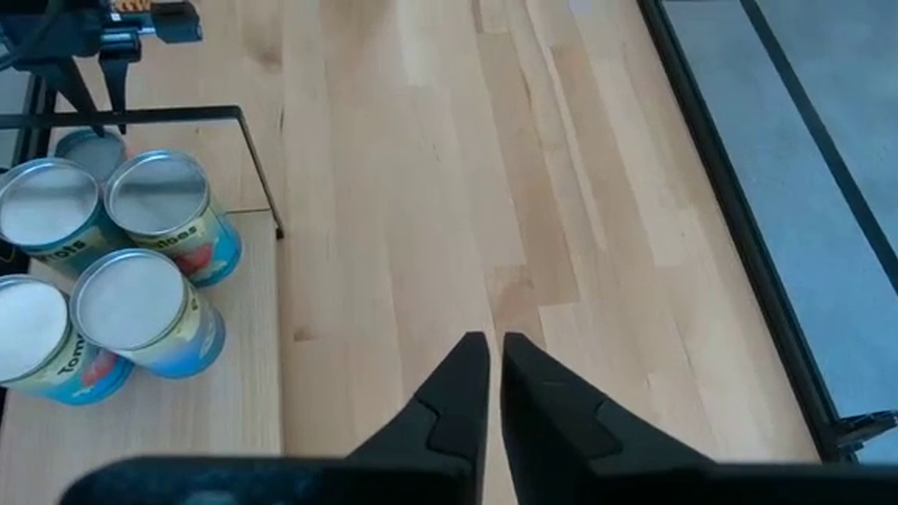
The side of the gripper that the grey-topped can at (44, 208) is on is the left.
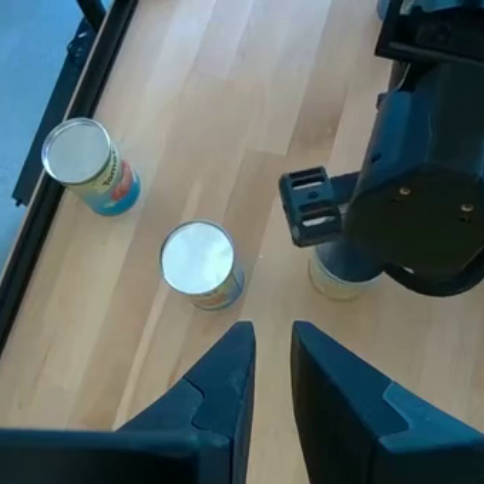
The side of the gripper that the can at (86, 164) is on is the left.
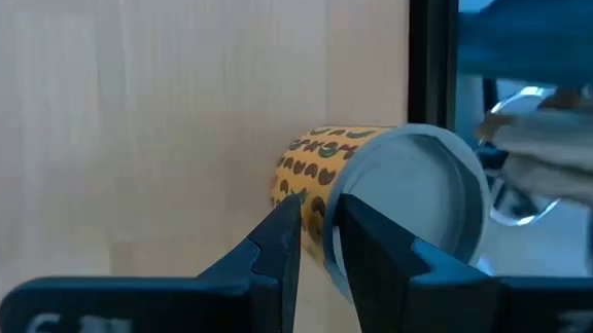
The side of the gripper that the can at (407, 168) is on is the right.
